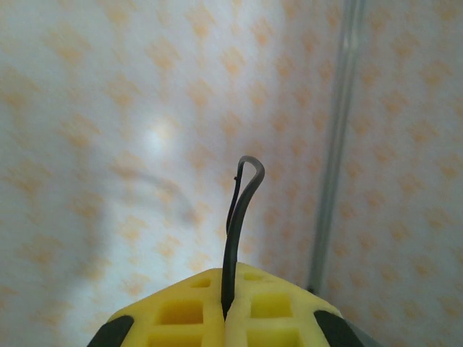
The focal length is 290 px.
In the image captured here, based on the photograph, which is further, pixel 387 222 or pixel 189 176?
pixel 387 222

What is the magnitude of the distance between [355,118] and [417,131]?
15.3 centimetres

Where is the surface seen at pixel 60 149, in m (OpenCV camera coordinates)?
(-0.254, -0.038, 0.428)

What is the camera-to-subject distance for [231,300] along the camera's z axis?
0.07 m

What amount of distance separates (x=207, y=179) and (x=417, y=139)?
47.8 cm

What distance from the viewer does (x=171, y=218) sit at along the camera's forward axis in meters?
0.57

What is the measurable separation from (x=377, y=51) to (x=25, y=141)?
29.31 inches

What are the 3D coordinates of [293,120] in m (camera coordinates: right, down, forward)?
(0.160, -0.132, 0.696)

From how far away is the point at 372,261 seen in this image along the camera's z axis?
76.4cm

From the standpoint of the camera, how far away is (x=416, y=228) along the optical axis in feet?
2.17

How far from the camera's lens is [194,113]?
541mm

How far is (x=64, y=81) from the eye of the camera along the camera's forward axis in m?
0.41

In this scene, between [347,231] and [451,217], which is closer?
[451,217]

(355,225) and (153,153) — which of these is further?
(355,225)

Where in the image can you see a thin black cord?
[242,210]

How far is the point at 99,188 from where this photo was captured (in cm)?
47.5

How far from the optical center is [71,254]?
0.48 metres

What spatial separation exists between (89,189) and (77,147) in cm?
7.2
